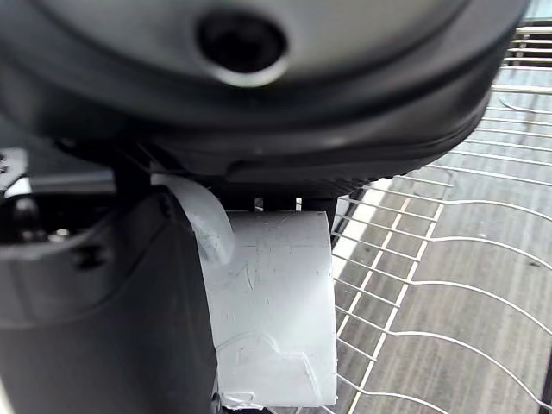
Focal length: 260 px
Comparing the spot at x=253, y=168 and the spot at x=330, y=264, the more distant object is the spot at x=330, y=264.
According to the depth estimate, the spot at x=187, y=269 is 2.7 inches from the camera.
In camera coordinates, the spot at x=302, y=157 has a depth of 2.4 inches.
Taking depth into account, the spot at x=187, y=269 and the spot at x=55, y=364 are 1.2 inches apart.
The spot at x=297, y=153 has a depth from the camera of 2.4 inches.
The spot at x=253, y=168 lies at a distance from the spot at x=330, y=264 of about 1.9 inches.
